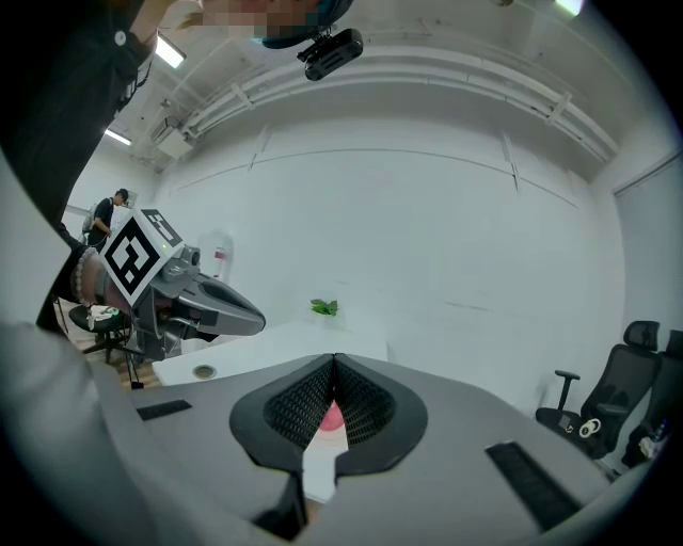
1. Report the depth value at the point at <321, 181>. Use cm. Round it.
112
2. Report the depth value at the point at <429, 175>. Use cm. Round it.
92
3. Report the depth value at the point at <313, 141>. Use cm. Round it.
118
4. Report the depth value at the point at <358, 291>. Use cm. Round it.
100
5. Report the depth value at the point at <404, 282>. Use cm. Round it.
93
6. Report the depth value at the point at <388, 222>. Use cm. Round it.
97
